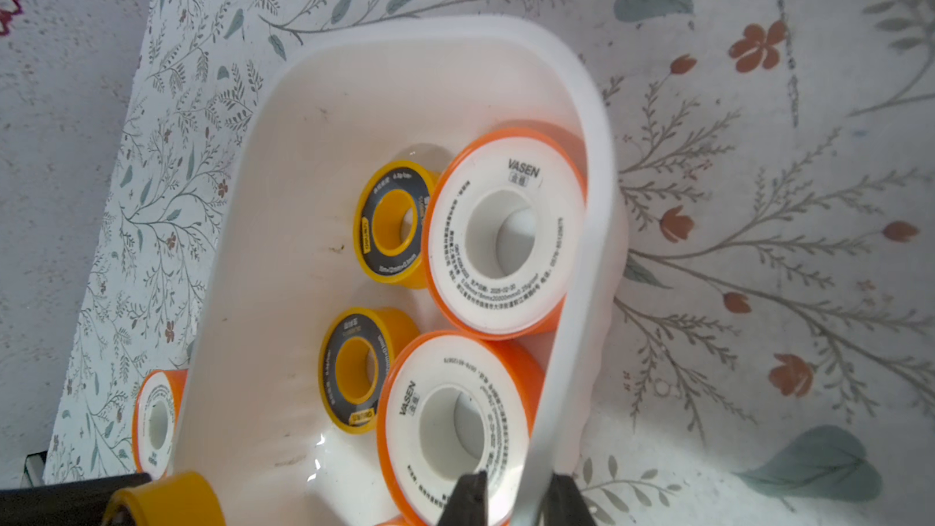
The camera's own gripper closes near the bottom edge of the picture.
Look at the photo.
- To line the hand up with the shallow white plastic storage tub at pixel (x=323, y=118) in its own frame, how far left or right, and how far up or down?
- Left: 8.3 cm, up: 7.0 cm.
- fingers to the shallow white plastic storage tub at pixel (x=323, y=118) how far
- Around 15.9 cm.
